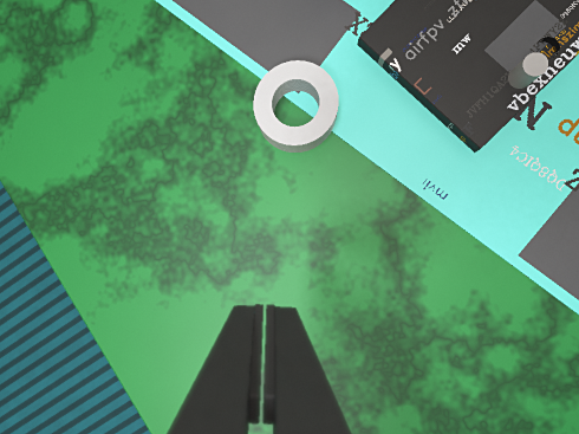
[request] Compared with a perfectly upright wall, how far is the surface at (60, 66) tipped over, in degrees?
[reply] 90
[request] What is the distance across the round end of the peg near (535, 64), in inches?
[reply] 0.6
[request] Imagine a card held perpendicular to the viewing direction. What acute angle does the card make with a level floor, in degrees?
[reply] 6
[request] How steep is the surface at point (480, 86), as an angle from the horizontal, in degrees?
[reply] 0
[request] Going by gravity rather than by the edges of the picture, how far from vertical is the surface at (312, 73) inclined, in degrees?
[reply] 90
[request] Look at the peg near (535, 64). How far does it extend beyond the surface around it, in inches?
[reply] 0.7
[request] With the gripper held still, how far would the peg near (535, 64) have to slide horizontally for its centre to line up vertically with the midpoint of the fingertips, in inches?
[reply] 7.8
